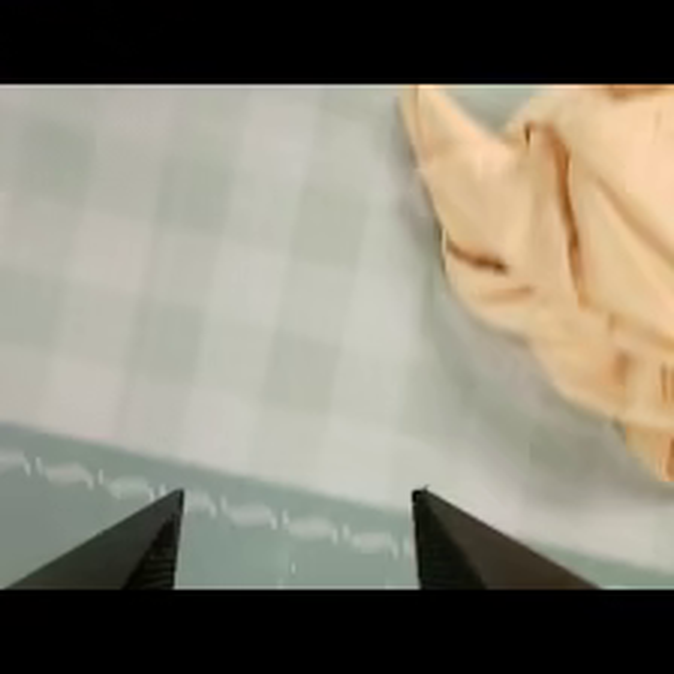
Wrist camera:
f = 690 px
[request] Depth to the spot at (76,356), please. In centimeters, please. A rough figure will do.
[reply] It's 39 cm away.
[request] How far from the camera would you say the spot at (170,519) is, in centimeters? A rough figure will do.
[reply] 18 cm or so.
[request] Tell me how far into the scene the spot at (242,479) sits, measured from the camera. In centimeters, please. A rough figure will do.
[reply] Somewhere near 39 cm.
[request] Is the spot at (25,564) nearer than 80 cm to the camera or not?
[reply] Yes
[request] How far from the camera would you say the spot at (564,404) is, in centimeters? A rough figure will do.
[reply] It's 40 cm away.
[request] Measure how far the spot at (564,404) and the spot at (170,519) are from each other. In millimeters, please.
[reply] Estimated: 296 mm.
